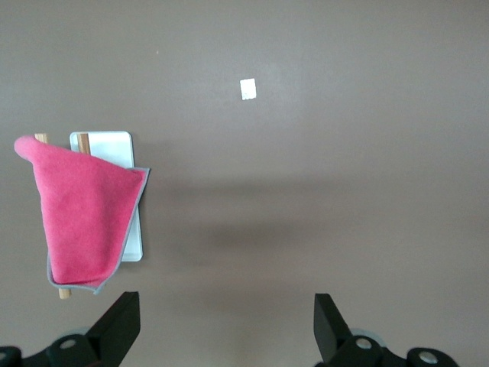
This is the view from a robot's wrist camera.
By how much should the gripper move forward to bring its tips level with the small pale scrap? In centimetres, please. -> 35.6
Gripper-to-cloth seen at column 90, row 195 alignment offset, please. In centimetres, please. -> 21.9 to the left, then 2.6 up
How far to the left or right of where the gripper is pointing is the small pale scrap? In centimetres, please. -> 1.3 to the right
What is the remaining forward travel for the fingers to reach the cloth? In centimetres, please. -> 26.9
